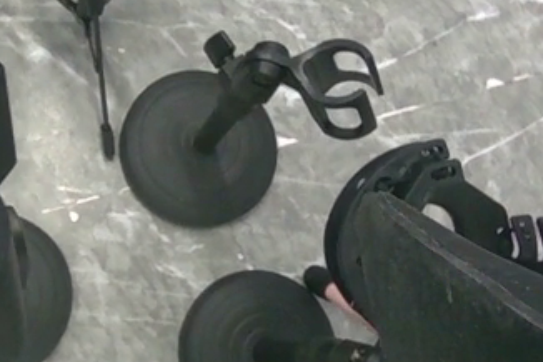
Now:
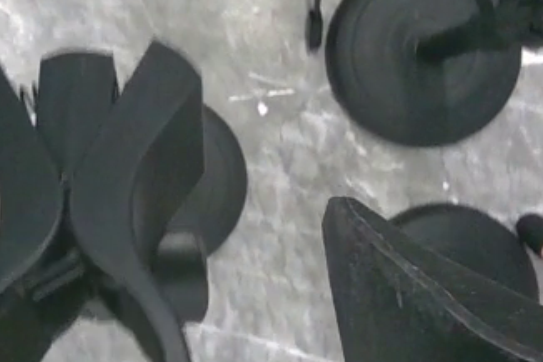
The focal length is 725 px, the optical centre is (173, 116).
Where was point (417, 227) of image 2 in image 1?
[220, 297]
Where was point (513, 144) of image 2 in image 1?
[286, 212]
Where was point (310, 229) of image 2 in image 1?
[133, 316]
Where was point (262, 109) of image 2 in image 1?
[73, 216]
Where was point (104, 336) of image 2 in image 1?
out of view
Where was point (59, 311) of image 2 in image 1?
moved
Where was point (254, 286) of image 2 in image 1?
out of view
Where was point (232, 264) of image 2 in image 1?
out of view
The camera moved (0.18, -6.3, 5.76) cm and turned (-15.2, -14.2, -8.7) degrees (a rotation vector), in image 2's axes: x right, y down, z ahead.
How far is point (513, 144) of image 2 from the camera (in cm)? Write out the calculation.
In image 1: (286, 212)
Lens distortion: small
With the camera's turn undone = (286, 212) rotated by (15.2, 14.2, 8.7) degrees = (479, 50)
Parallax in y = 50 - 144 = -94 px
Pixels from centre = 50 - 116 = -66 px
Depth = (focal length * move down - pixels from centre * move ahead) / parallax = (725 * (-6.3) - (-66) * 5.76) / (-94) = (-4567.5 - (-380.16)) / (-94) = -4187.34 / (-94) = 44.5 cm
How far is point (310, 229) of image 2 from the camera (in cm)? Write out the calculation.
In image 1: (133, 316)
Lens distortion: small
With the camera's turn undone = (133, 316) rotated by (15.2, 14.2, 8.7) degrees = (298, 125)
Parallax in y = 125 - 229 = -104 px
Pixels from centre = 125 - 116 = 9 px
Depth = (focal length * move down - pixels from centre * move ahead) / parallax = (725 * (-6.3) - 9 * 5.76) / (-104) = (-4567.5 - 51.84) / (-104) = -4619.34 / (-104) = 44.4 cm
